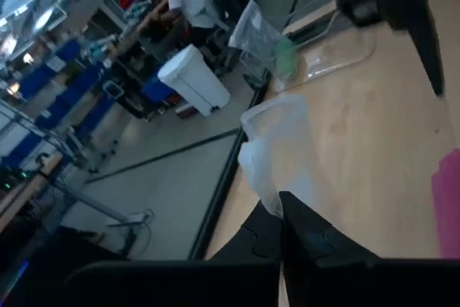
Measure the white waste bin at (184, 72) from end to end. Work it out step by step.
Physical span: about 59.2 cm
Endpoints: (173, 57), (211, 110)
Span in the image = sqrt((211 - 173)^2 + (110 - 57)^2) = 65 px
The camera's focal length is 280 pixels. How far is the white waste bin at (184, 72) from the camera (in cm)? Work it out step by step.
Distance from the camera = focal length * physical span / span in the image = 280 * 59.2 / 65 = 255.0 cm
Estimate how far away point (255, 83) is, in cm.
65.0
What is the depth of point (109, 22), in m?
4.954
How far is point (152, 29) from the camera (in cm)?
325.5
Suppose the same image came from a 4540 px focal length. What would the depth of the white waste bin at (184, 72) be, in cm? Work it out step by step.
Distance from the camera = focal length * physical span / span in the image = 4540 * 59.2 / 65 = 4134.9 cm
